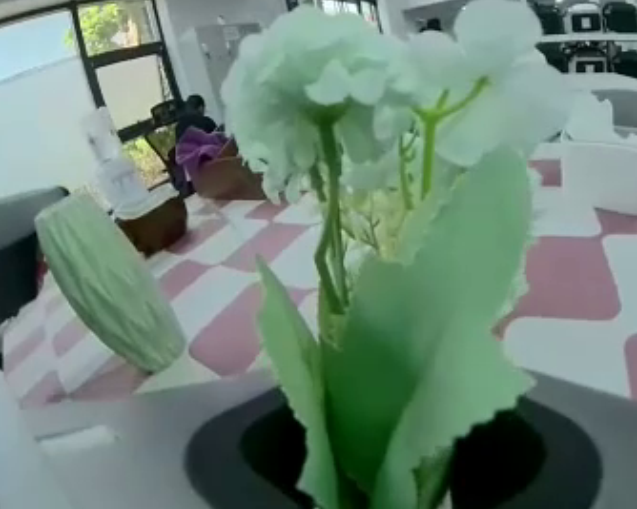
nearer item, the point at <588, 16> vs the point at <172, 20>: the point at <588, 16>
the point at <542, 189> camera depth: 0.7 feet
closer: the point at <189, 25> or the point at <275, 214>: the point at <275, 214>
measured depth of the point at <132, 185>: 8.1 feet
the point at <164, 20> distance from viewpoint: 8.3 feet
